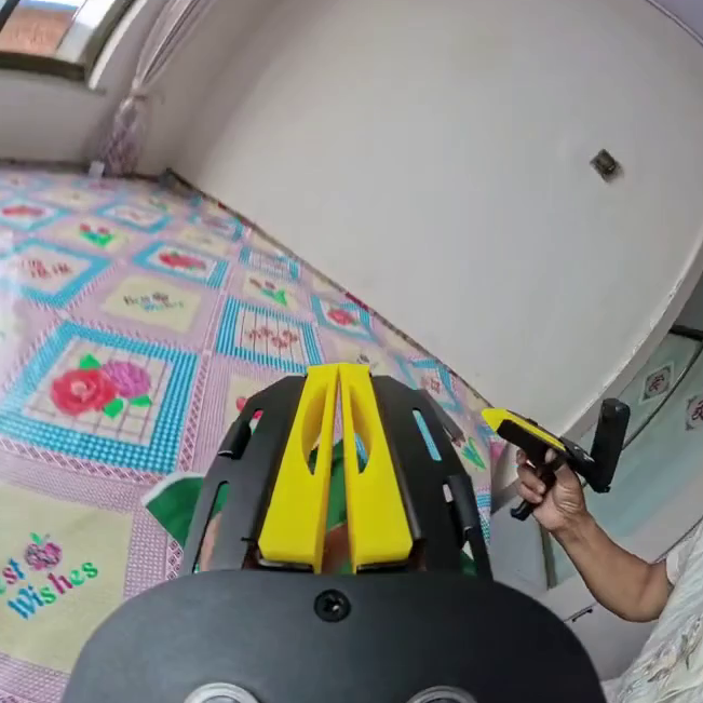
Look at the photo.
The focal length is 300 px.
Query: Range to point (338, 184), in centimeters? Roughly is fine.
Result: Approx. 151 cm.
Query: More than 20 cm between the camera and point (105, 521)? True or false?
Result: True.
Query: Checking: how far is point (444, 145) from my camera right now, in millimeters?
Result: Approx. 1311 mm.
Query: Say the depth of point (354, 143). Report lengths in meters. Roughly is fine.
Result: Approx. 1.43 m.
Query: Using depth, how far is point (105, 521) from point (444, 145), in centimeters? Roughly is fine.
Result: Approx. 184 cm.
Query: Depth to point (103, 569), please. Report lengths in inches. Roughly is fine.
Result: Approx. 10 in.
